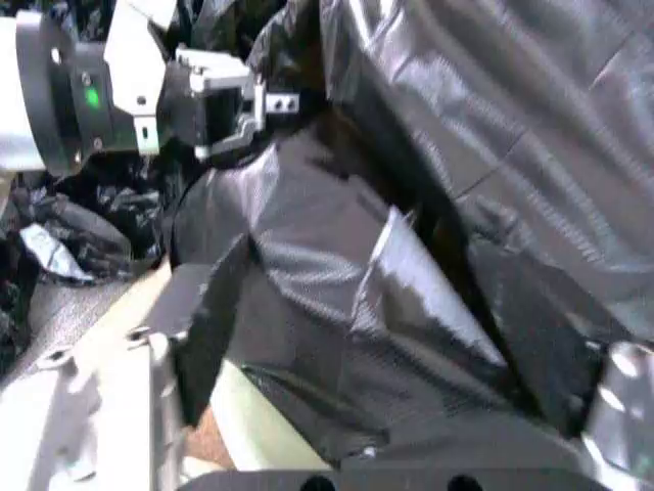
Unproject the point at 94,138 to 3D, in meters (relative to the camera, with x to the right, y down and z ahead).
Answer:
(-0.166, -0.059, 0.238)

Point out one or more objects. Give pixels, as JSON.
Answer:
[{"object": "bag", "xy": [409, 257]}]

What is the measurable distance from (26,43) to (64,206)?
2.191 ft

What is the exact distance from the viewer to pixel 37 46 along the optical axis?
0.202 meters

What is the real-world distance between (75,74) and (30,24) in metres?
0.028

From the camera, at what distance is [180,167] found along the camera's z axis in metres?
0.750

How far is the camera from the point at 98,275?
29.66 inches

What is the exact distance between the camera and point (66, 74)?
8.51 inches

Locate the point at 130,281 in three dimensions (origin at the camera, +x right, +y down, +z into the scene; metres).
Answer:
(-0.440, 0.060, 0.750)

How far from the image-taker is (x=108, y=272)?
751 mm

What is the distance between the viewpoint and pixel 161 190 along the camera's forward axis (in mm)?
768

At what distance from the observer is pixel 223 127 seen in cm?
27.7

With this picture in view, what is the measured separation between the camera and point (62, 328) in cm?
75.4
